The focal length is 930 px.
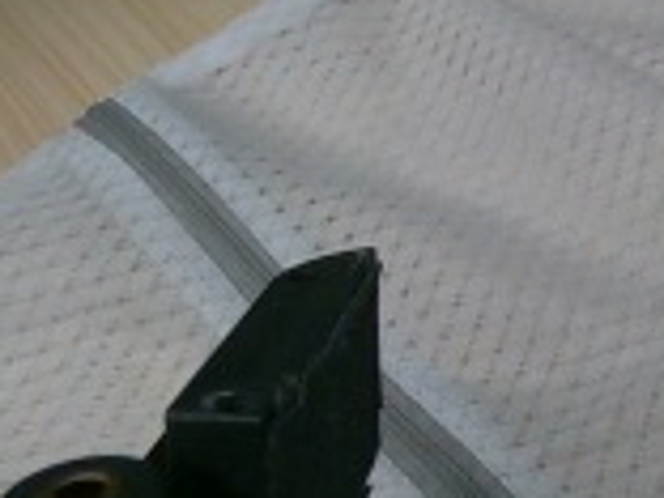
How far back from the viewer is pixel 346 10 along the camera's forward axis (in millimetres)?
272

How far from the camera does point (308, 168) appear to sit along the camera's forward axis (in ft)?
0.789

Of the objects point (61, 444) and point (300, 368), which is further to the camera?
point (61, 444)

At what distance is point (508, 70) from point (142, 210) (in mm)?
100

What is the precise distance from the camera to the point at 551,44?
0.814 feet

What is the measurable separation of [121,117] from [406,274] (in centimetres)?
9.1

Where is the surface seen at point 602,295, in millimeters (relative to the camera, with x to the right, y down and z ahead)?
(60, 11, 201)

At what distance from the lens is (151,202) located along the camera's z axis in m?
0.242

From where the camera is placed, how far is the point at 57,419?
0.213m

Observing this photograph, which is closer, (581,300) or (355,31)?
(581,300)

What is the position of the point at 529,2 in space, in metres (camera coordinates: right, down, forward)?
(0.057, -0.071, 0.261)

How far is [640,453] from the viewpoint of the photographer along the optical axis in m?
0.178

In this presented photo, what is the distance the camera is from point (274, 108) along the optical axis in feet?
0.838

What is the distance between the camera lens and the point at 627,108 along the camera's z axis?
0.752 ft

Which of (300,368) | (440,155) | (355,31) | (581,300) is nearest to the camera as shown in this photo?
(300,368)

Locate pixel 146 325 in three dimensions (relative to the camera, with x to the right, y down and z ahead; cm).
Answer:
(-4.0, 1.7, 22.2)

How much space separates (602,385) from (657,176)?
0.058 meters

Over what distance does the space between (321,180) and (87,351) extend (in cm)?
6.6

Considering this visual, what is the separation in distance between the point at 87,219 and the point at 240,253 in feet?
0.133

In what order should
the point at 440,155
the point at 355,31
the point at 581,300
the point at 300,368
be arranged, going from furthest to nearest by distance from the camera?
the point at 355,31
the point at 440,155
the point at 581,300
the point at 300,368

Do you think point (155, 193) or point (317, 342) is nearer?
point (317, 342)

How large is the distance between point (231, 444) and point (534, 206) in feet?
0.523

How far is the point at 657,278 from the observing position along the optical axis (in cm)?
20.0
